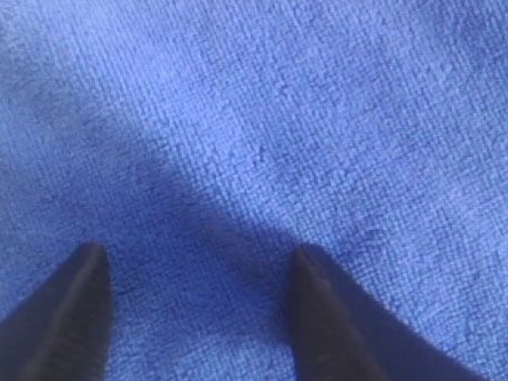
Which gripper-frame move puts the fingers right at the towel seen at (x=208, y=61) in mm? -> right 1 mm, up 48 mm, forward 18 mm
